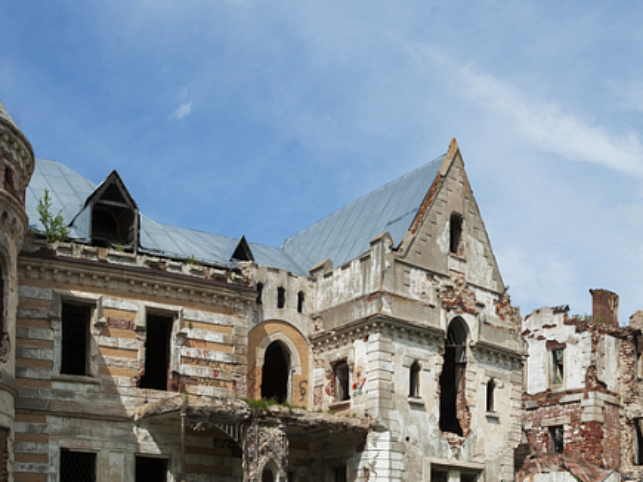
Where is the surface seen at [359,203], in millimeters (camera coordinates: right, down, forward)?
(1311, -1291, 43179)

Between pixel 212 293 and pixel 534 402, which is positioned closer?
pixel 212 293

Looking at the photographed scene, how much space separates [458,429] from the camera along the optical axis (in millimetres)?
37371

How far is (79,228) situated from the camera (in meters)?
36.6

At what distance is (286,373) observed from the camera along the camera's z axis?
1485 inches

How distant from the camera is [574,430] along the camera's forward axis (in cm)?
4587

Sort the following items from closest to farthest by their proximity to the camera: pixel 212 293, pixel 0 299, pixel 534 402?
1. pixel 0 299
2. pixel 212 293
3. pixel 534 402

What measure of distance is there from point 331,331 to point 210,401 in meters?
6.04

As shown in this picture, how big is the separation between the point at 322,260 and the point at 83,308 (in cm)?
940

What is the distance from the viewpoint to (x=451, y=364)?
124ft

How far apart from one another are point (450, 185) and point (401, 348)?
225 inches

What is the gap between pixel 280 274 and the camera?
3783cm

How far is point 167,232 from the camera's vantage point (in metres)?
40.3

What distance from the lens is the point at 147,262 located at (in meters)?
34.6

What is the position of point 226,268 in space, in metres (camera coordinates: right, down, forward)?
(-2.73, 0.79, 36.38)

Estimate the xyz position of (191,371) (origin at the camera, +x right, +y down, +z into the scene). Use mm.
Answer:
(-3585, 3600, 34842)

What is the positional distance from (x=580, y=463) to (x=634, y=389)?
20.0 ft

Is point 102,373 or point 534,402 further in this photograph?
point 534,402

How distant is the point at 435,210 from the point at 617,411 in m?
13.3

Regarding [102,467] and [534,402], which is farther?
[534,402]

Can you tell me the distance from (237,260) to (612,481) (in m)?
14.3

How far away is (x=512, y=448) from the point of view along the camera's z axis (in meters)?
38.4

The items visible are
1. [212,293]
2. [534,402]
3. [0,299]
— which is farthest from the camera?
[534,402]
